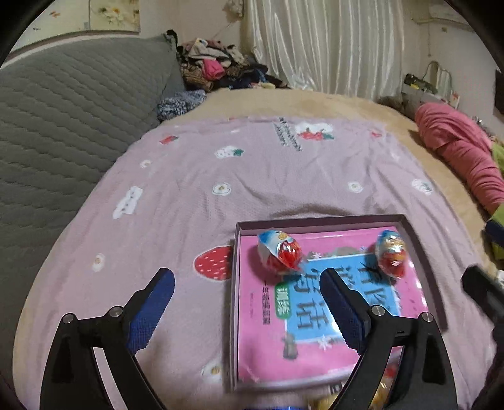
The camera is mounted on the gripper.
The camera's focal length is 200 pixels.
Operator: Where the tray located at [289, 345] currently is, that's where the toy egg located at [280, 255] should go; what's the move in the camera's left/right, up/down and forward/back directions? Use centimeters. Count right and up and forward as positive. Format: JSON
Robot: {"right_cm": 1.1, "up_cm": -10.6, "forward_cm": -3.4}
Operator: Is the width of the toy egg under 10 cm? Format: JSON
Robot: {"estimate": true}
